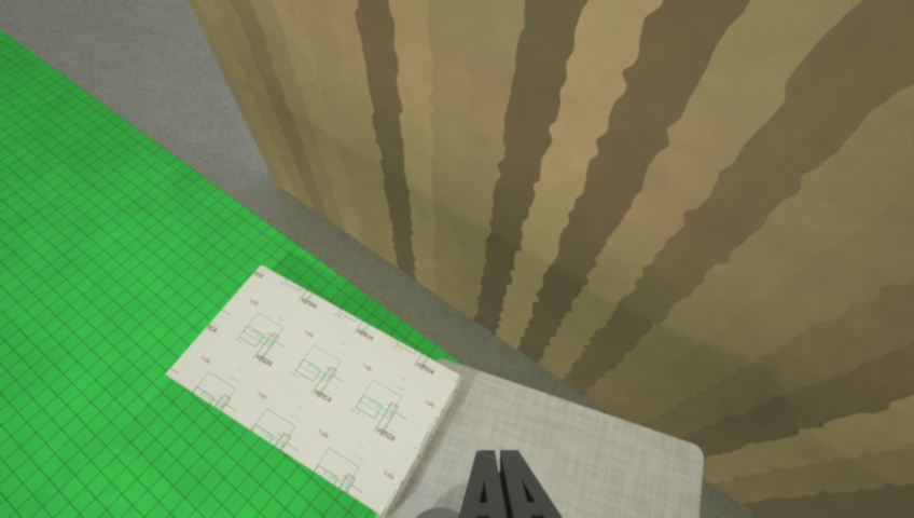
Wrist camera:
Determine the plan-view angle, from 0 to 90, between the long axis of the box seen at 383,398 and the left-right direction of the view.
29°
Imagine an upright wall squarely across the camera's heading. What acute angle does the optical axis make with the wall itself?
30°
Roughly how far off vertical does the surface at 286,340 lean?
90°
